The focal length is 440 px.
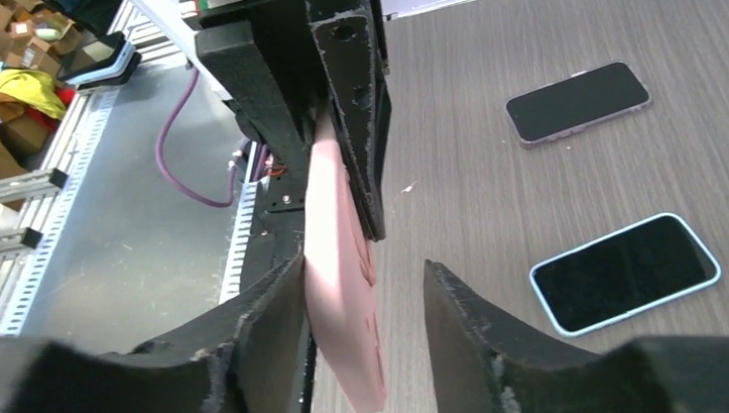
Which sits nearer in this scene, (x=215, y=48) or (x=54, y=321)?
(x=215, y=48)

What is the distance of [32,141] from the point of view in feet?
7.79

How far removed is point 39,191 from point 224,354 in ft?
2.92

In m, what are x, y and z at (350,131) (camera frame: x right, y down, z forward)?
(-0.006, -0.033, 0.194)

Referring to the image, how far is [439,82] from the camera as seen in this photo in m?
0.60

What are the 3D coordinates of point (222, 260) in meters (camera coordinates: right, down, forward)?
(-0.187, 0.071, 0.575)

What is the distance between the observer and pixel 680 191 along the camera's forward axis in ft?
1.40

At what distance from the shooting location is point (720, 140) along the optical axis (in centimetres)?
43.9

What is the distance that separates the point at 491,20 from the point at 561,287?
408mm

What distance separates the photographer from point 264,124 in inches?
7.45

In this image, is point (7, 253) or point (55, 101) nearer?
point (7, 253)

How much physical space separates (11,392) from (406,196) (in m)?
0.51

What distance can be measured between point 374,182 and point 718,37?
0.53 metres

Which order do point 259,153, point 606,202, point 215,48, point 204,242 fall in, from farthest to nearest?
point 259,153, point 204,242, point 606,202, point 215,48

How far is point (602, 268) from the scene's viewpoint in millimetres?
407

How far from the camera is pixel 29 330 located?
2.058 ft

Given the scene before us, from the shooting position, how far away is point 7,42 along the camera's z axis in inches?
102.47

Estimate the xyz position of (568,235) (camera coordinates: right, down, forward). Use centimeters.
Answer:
(21.0, 3.0, 44.3)

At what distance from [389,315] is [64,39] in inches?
120.58

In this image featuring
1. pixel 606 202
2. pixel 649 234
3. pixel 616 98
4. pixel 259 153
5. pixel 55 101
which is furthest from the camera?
pixel 55 101

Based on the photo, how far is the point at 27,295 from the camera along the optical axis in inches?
26.18

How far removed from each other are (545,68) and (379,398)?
1.704 ft

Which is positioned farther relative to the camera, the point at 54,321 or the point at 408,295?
the point at 54,321
